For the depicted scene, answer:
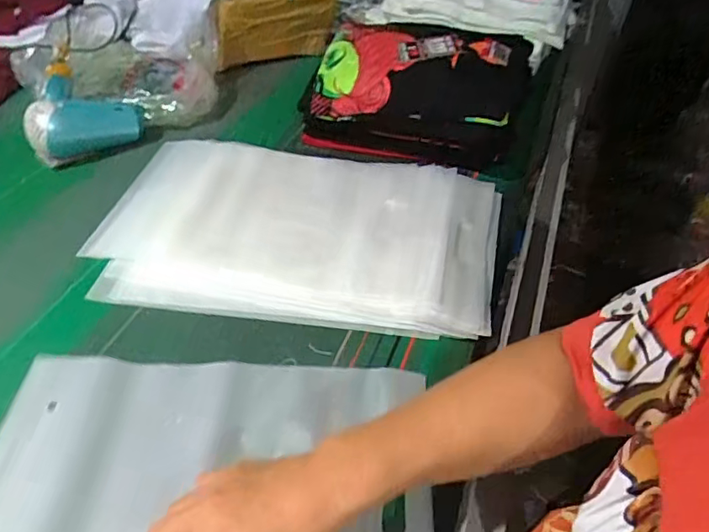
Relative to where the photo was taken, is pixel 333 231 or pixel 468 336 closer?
pixel 468 336

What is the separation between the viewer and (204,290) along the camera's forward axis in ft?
1.912

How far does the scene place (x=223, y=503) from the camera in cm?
34.3

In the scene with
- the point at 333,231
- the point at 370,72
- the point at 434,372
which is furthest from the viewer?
the point at 370,72

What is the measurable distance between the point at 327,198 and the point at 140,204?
0.745ft

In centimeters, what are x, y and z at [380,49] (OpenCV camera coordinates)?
(3.6, -29.5, 74.3)

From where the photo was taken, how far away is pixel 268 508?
0.339 metres

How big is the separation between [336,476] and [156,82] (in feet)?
2.426

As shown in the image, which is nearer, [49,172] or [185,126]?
[49,172]

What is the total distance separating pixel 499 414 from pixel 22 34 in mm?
1145

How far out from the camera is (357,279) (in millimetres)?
592

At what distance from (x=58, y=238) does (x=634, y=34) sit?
1.026 metres

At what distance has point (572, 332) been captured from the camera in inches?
15.00

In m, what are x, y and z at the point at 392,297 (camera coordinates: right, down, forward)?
(0.040, 0.034, 0.579)

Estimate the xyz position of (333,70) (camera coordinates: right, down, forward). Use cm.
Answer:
(-2.9, -26.9, 75.1)

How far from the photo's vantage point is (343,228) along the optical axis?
647mm

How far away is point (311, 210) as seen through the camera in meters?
0.674

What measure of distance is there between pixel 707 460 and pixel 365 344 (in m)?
0.343

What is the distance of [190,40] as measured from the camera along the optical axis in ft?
2.781

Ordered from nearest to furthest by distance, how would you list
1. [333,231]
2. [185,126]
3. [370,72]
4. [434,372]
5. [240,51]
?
[434,372]
[333,231]
[370,72]
[185,126]
[240,51]

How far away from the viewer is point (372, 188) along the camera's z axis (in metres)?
0.712

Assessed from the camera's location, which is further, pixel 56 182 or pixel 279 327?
pixel 56 182

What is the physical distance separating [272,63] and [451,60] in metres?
0.413
